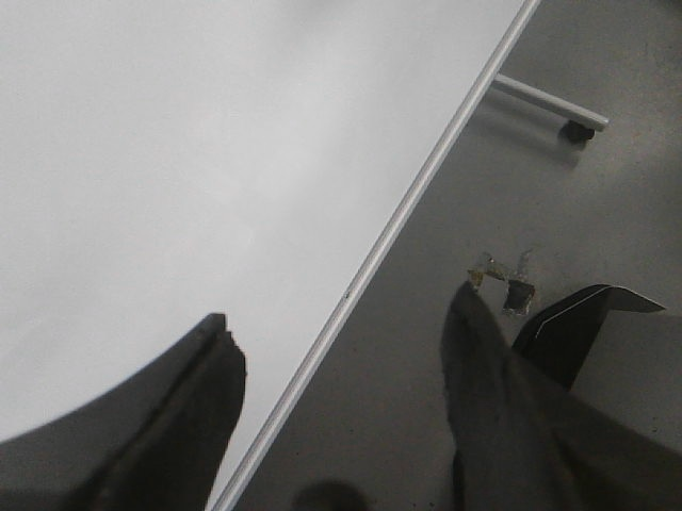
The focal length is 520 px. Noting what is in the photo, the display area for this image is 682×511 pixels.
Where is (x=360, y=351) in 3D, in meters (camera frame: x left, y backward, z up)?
(-0.038, -1.067, -0.245)

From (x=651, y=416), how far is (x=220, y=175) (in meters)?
0.583

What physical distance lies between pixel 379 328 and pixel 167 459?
1021 mm

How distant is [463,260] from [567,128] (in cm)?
39.4

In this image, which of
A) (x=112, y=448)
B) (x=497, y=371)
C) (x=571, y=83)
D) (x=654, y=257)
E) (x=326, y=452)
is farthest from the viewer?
(x=571, y=83)

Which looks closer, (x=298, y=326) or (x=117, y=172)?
(x=117, y=172)

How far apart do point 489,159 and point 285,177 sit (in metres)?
0.903

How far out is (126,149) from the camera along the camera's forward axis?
0.293 m

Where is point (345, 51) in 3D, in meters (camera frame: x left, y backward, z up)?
(-0.003, -0.375, 0.129)

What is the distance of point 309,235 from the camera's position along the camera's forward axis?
0.390 metres

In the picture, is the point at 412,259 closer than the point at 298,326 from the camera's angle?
No

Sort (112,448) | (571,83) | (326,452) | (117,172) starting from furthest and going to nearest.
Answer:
(571,83)
(326,452)
(117,172)
(112,448)

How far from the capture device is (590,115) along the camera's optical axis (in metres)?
1.120

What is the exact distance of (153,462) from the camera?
0.240 feet

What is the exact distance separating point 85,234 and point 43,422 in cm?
10.9

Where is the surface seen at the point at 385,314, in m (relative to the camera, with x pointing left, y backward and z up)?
(-0.090, -1.088, -0.173)

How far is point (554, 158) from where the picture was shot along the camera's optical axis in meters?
1.170

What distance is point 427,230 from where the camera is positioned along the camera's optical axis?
3.745 ft

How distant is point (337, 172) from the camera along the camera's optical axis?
1.295 feet

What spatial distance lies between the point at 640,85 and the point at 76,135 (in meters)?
1.285

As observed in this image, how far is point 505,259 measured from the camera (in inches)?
43.71

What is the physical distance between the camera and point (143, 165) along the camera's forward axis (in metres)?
0.301

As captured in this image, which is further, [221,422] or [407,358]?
[407,358]
